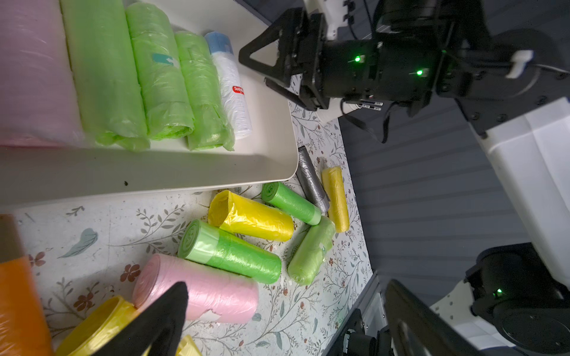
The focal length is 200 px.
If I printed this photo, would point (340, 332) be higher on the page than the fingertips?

no

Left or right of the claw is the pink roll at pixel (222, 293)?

left

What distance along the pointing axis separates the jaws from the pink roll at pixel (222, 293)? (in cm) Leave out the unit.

8.1

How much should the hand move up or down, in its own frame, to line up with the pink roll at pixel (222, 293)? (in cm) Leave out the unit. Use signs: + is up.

-11.9

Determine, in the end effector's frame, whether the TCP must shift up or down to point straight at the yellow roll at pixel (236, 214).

down

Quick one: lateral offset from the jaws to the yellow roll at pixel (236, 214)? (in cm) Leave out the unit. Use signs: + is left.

6.1

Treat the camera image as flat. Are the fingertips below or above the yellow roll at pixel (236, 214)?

below

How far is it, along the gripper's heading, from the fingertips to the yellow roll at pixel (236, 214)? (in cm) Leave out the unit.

14.6

